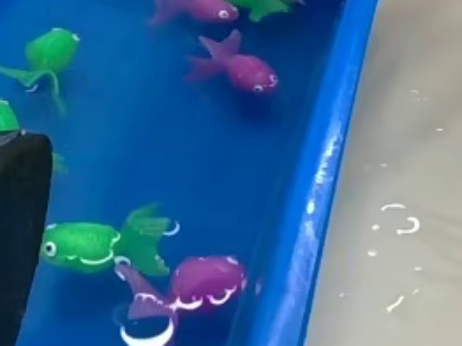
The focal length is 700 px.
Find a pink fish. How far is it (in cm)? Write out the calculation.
Location: (205, 7)
Edges: (153, 3), (224, 1)
Size in pixels = √((224 − 153)² + (3 − 1)²) = 71 px
Actual size ≈ 3.2 cm
Depth = focal length × actual size / size in pixels = 700 × 3.2 / 71 = 31.5 cm
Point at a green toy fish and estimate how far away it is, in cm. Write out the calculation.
Location: (48, 53)
Edges: (27, 89), (63, 30)
Size in pixels = √((63 − 27)² + (89 − 30)²) = 69 px
Actual size ≈ 2.7 cm
Depth = focal length × actual size / size in pixels = 700 × 2.7 / 69 = 27.4 cm
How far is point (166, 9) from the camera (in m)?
0.31
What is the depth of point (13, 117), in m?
0.24
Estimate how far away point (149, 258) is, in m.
0.21
